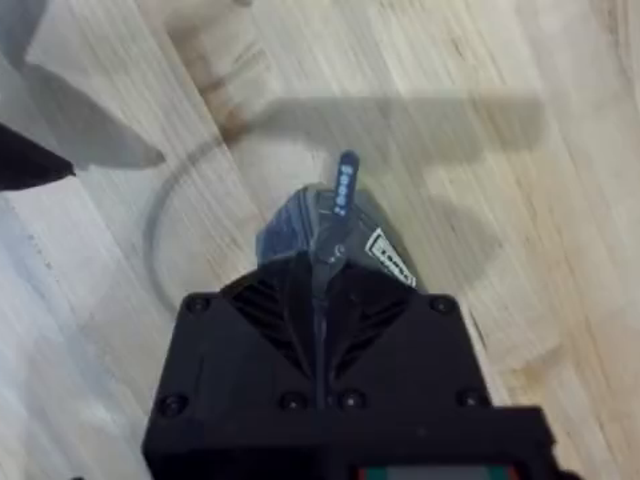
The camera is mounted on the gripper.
[request] Looking at this photo, what's the depth of the surface at [400, 114]?
(A) 862 millimetres (B) 287 millimetres (C) 1492 millimetres (D) 498 millimetres
[reply] B
[request] Calculate the distance from the surface at [583, 374] to the surface at [412, 247].
(A) 143 millimetres (B) 298 millimetres
[reply] A
[request] What's the distance from my viewpoint to the surface at [499, 234]?
(A) 84 millimetres (B) 303 millimetres (C) 574 millimetres (D) 160 millimetres
[reply] B
